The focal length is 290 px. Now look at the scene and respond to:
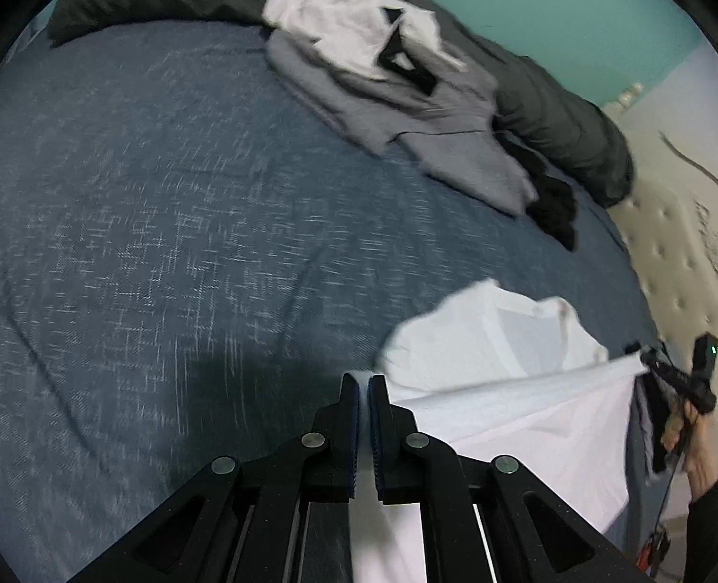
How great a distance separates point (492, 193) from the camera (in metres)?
0.354

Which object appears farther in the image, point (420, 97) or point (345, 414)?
point (420, 97)

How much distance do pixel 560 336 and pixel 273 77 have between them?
48.2 centimetres

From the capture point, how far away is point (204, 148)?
0.193 metres

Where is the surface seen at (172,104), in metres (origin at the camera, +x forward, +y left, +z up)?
(0.197, 0.183, 0.186)

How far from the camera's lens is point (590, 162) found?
634 millimetres

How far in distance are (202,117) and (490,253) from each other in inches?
13.26

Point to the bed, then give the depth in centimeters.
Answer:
(171, 219), 16.0 centimeters

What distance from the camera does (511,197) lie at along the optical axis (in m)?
0.362

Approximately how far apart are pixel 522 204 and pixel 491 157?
8.3 cm

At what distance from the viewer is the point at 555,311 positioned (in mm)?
318

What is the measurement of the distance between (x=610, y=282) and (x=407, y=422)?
2.577 ft

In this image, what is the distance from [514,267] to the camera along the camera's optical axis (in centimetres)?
32.7

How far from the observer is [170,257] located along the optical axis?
15.1cm

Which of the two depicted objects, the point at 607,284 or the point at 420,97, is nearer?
the point at 420,97

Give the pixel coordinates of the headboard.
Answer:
(681, 246)

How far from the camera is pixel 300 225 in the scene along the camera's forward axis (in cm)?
20.5

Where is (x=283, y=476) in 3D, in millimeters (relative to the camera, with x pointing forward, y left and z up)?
(59, 19, -45)

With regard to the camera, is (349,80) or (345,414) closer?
(345,414)
